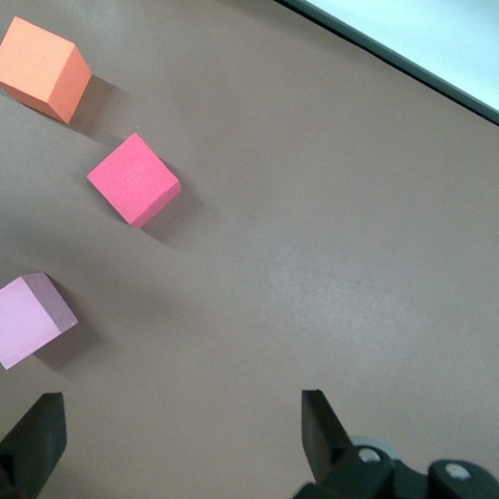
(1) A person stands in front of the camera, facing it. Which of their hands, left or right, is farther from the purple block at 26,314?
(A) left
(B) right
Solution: (A)
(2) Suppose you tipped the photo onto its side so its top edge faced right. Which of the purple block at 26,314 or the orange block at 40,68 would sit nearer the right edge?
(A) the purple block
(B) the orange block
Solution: (B)
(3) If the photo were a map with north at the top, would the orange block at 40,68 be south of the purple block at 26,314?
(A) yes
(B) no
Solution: (B)
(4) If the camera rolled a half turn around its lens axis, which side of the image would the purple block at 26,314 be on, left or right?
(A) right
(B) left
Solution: (A)
